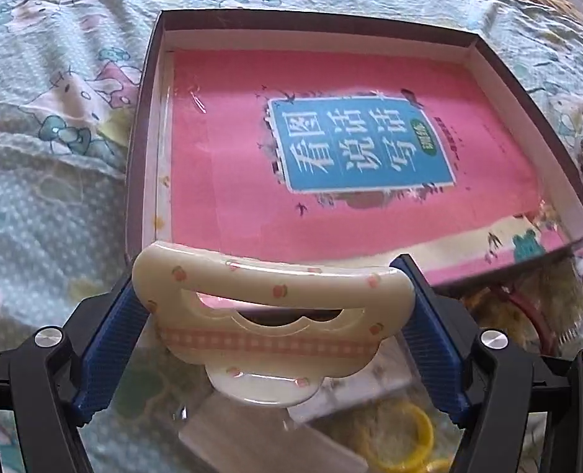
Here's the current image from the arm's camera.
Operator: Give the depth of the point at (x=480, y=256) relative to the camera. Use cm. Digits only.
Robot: 23
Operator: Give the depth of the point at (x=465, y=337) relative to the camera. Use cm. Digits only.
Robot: 8
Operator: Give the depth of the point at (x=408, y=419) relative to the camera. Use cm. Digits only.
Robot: 16
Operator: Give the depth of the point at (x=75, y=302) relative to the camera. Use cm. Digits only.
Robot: 17
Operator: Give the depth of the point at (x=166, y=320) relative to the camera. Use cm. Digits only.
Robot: 10
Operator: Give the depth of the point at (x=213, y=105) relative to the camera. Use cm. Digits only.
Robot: 25
